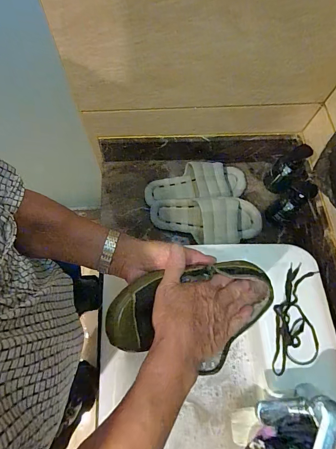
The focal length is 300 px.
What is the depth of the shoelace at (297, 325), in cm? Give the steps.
Edges: (299, 263), (297, 365)
True span across the line of sight ≈ 20.0 cm
Span in the image = √((299 - 297)² + (365 - 263)²) = 102 px
Depth = focal length · true span / span in the image = 300 · 20.0 / 102 = 58.8 cm
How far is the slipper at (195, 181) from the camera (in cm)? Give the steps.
Edges: (144, 189), (246, 178)
True span across the line of sight ≈ 27.2 cm
Span in the image = √((246 - 144)² + (189 - 178)²) = 103 px
Depth = focal length · true span / span in the image = 300 · 27.2 / 103 = 79.2 cm
